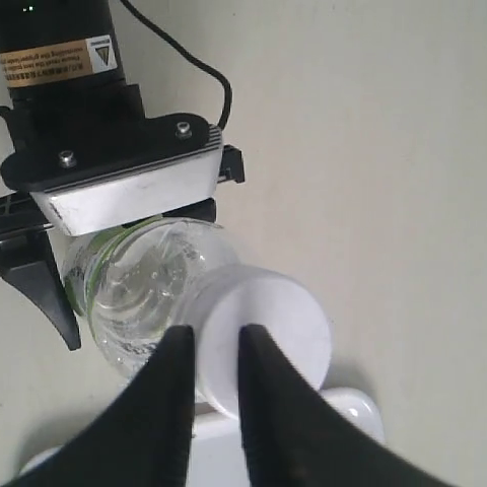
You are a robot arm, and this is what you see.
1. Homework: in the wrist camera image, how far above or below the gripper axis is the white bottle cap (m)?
0.02 up
